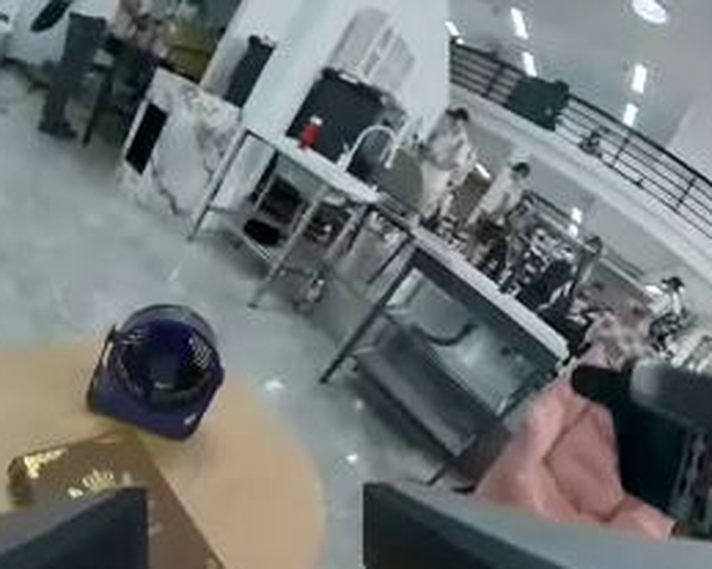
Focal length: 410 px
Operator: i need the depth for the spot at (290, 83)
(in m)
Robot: 2.37 metres
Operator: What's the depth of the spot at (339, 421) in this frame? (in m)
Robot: 1.73 metres
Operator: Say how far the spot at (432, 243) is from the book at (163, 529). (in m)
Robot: 1.49 metres
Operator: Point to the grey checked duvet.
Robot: Not in the image
